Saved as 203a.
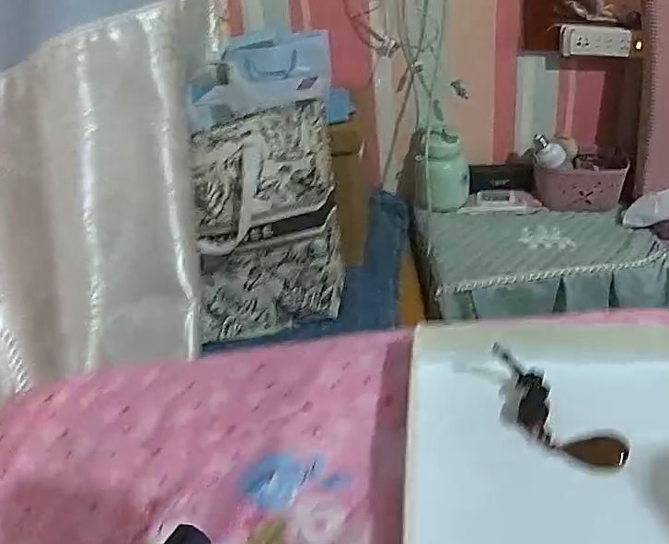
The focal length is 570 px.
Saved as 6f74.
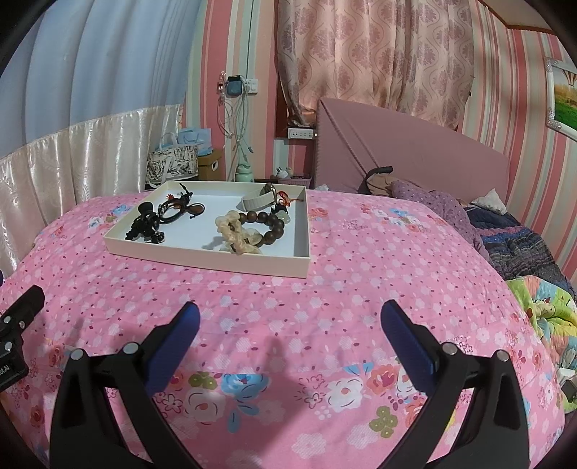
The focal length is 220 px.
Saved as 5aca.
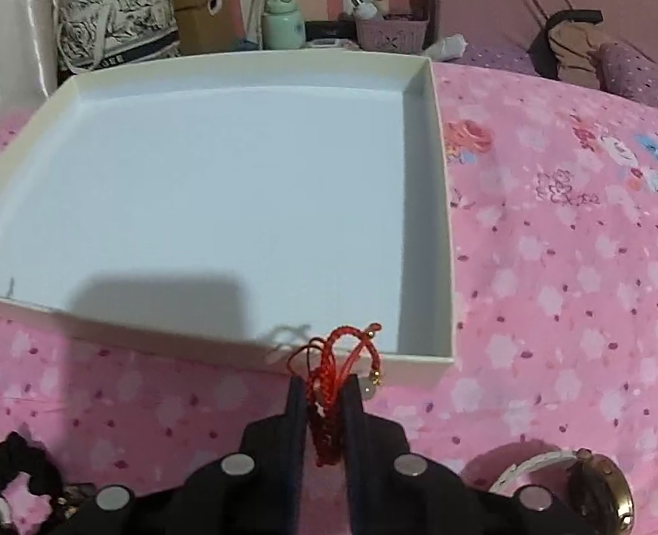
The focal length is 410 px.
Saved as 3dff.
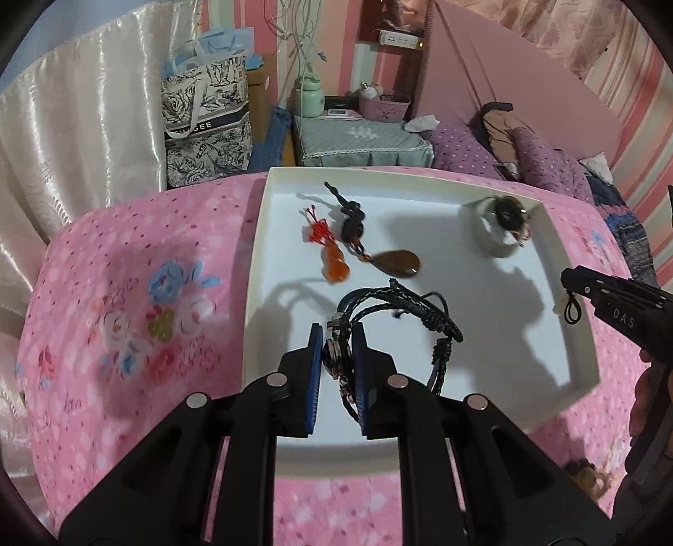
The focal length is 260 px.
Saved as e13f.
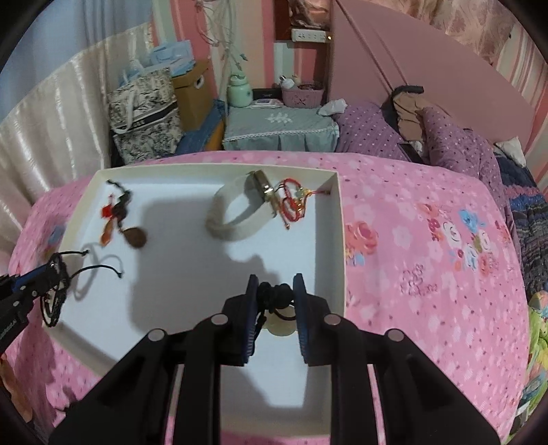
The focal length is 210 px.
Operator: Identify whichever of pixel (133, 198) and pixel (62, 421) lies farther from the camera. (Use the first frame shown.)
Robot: Pixel (133, 198).
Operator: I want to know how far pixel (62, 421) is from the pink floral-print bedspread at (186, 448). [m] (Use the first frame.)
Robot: 0.120 m.
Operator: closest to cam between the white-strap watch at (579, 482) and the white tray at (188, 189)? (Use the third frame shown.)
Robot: The white-strap watch.
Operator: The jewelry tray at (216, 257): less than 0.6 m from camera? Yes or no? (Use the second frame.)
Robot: Yes.
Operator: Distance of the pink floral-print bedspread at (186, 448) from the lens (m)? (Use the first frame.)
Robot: 0.351 m.
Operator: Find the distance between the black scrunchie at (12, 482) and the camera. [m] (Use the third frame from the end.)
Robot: 0.140 m.
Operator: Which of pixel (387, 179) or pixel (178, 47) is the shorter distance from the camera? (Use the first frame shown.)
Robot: Pixel (178, 47).
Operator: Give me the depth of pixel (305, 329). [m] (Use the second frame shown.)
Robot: 0.221 m.
